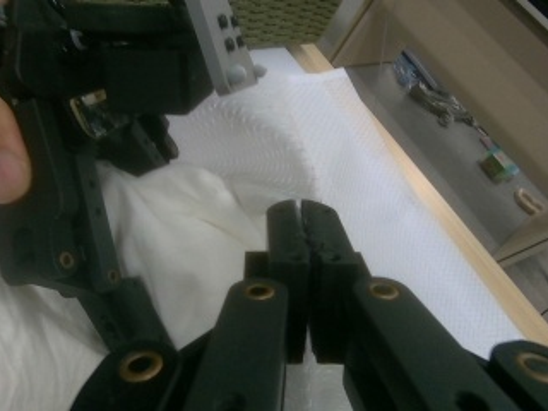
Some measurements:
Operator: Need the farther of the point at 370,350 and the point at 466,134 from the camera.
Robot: the point at 466,134
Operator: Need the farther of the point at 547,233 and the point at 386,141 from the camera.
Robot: the point at 547,233
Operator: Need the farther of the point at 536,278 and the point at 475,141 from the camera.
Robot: the point at 475,141
